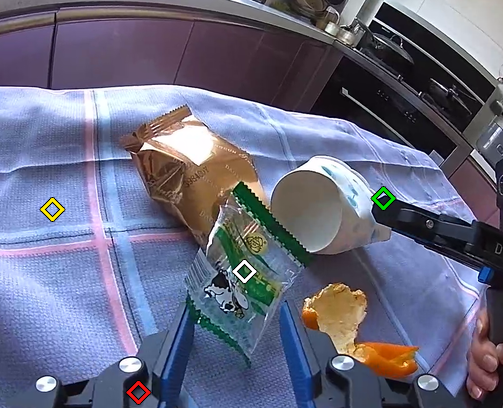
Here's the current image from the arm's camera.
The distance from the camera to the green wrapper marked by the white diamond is 11.1 centimeters.
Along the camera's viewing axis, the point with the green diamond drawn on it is 17.6 centimeters out.
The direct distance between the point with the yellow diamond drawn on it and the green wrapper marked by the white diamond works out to 10.5 centimeters.
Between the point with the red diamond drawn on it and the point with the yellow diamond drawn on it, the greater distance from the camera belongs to the point with the yellow diamond drawn on it.
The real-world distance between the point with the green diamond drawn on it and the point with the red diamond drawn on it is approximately 17.1 centimeters.
